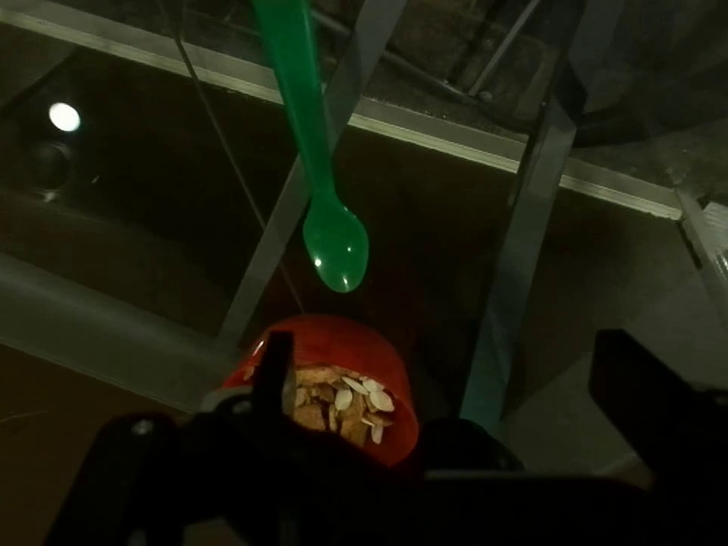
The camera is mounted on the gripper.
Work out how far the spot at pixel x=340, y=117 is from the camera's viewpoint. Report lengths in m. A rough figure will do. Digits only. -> 0.26
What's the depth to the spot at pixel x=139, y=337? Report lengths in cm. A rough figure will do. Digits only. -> 40
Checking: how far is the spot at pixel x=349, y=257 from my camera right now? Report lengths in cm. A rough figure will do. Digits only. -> 27
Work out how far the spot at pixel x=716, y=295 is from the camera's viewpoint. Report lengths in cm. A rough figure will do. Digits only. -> 28
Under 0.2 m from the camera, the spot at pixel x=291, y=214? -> No.
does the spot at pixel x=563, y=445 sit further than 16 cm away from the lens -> Yes.
